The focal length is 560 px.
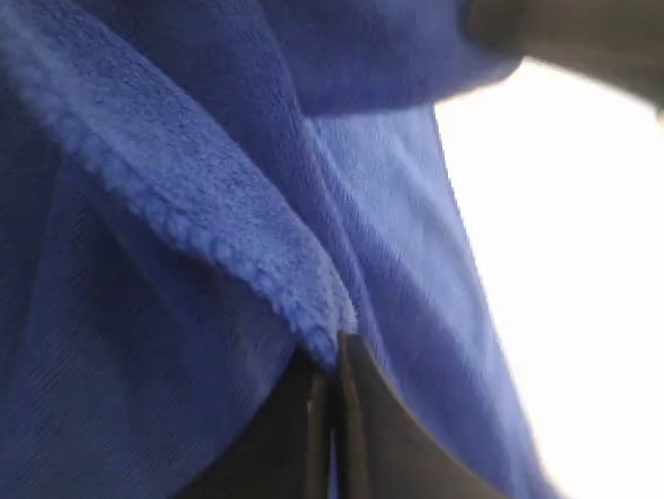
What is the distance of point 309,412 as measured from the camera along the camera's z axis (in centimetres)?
8.6

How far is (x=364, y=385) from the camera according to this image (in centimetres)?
9.4

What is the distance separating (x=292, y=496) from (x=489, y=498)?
2.2cm

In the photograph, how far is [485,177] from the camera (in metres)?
0.315

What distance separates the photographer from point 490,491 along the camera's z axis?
6.7 centimetres

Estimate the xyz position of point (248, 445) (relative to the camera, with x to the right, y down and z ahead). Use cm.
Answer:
(-1.1, 2.6, 7.7)

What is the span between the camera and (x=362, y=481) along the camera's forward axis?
0.069m

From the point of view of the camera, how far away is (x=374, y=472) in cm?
7.1

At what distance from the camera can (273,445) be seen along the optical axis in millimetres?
77

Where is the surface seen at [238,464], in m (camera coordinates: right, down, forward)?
(-0.012, 0.027, 0.072)

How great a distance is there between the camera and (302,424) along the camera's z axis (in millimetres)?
82

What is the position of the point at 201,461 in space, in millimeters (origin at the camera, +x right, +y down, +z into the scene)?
(-31, 50, 136)

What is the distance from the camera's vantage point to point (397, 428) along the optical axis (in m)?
0.082
